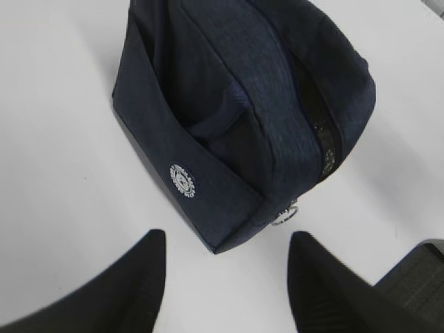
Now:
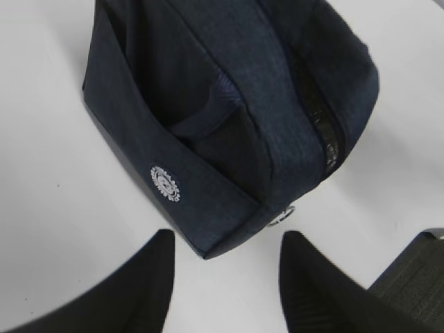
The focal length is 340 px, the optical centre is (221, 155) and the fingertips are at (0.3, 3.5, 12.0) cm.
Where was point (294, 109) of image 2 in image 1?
[295, 114]
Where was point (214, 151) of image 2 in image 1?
[226, 149]
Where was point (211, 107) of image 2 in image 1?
[224, 109]
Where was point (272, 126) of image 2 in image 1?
[275, 126]
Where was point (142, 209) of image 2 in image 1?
[160, 205]
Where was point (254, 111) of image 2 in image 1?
[259, 112]
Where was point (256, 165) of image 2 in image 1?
[260, 161]
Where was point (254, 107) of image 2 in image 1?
[260, 109]
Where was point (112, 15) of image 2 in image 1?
[143, 29]
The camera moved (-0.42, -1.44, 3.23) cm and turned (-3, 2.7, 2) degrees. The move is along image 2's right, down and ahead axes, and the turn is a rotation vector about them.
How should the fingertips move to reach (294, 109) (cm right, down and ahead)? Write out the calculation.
Match in image 1: (295, 114)
Lens distortion: small
Corrected for the turn = (295, 114) rotated by (3, -2.7, -2) degrees = (277, 94)
Disparity in x = 277 − 294 = -17 px
Pixels from centre = 277 − 221 = 56 px
Depth = (focal length × move right − pixels from centre × move ahead) / disparity = (340 × (-0.42) − 56 × 3.23) / (-17) = (-142.8 − 180.88) / (-17) = -323.68 / (-17) = 19.0 cm
Right of the camera = (x − centre x) × depth / focal length = (294 − 221) × 19.0 / 340 = 4.1 cm
Down from the camera = (y − centre y) × depth / focal length = (109 − 155) × 19.0 / 340 = -2.6 cm
From the fingertips = (right, down, depth) − fingertips = (4.1, -2.6, 19.0) − (0.3, 3.5, 12.0) = (3.8, -6.1, 7.0) cm
If I closed now, would that point be between the fingertips? no
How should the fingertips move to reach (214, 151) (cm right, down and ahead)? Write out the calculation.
Match in image 1: (226, 149)
Lens distortion: small
Corrected for the turn = (226, 149) rotated by (3, -2.7, -2) degrees = (209, 131)
Disparity in y = 131 − 151 = -20 px
Pixels from centre = 131 − 155 = -24 px
Depth = (focal length × move down − pixels from centre × move ahead) / disparity = (340 × (-1.44) − (-24) × 3.23) / (-20) = (-489.6 − (-77.52)) / (-20) = -412.08 / (-20) = 20.6 cm
Right of the camera = (x − centre x) × depth / focal length = (214 − 221) × 20.6 / 340 = -0.4 cm
Down from the camera = (y − centre y) × depth / focal length = (151 − 155) × 20.6 / 340 = -0.2 cm
From the fingertips = (right, down, depth) − fingertips = (-0.4, -0.2, 20.6) − (0.3, 3.5, 12.0) = (-0.7, -3.7, 8.6) cm
If I closed now, would that point be between the fingertips? no
